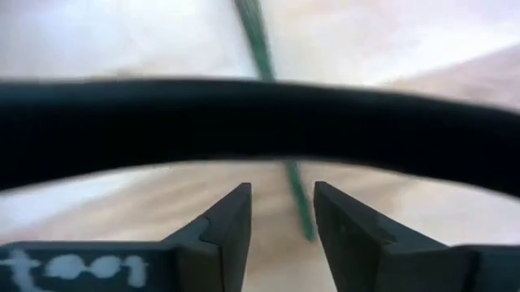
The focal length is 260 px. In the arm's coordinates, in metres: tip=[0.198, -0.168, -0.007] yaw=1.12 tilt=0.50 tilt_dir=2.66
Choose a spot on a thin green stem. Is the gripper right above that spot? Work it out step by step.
Thin green stem: pixel (303, 204)
Going straight down, the gripper lands at: (283, 193)
Offset right in the image ≈ 0.008 m
Offset up in the image ≈ -0.006 m
Image right, in the arm's axes = (cos(yaw), sin(yaw)) = (cos(1.12), sin(1.12)) = (0.436, 0.900)
Image up, in the arm's axes = (-sin(yaw), cos(yaw)) = (-0.900, 0.436)
Move = offset right × image right + offset up × image up = 0.008 × (0.436, 0.900) + (-0.006) × (-0.900, 0.436) = (0.009, 0.005) m
New position = tip + move = (0.198, -0.168) + (0.009, 0.005) = (0.207, -0.163) m
Distance to move = √(0.009² + 0.005²) = 0.010 m
Lined up (within 0.02 m)? 0.010 < 0.02, so yes
